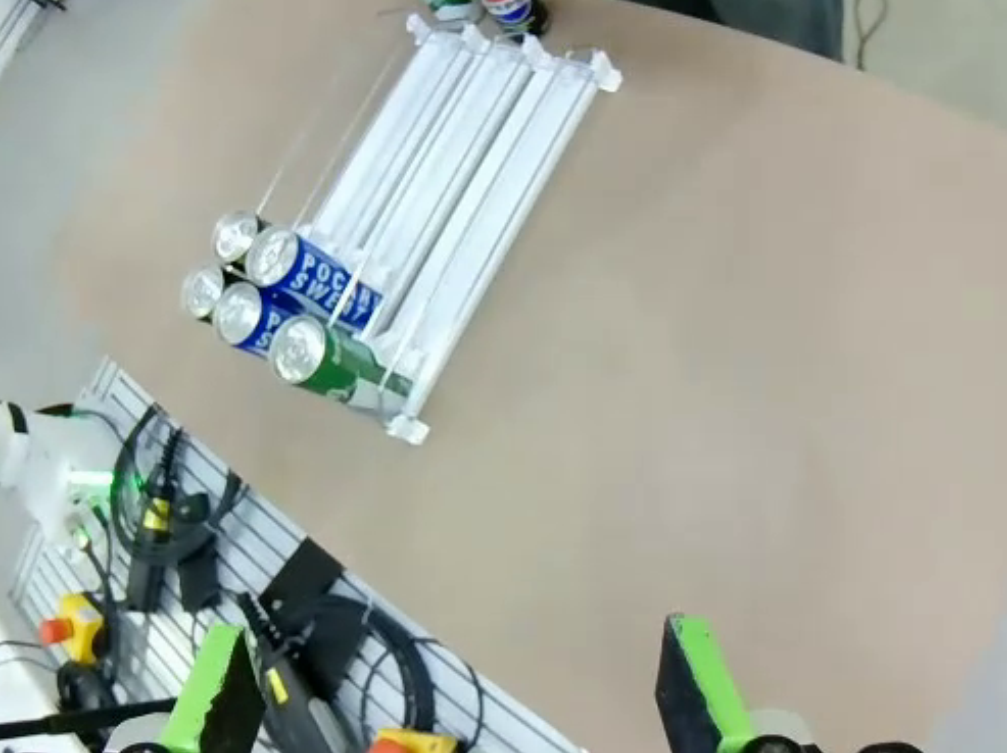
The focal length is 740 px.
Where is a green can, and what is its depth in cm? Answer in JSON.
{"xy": [315, 356], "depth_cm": 52.4}
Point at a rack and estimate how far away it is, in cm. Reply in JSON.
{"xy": [423, 211], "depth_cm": 67.6}
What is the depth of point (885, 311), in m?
0.49
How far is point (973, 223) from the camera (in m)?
0.47
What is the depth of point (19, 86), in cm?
314.8
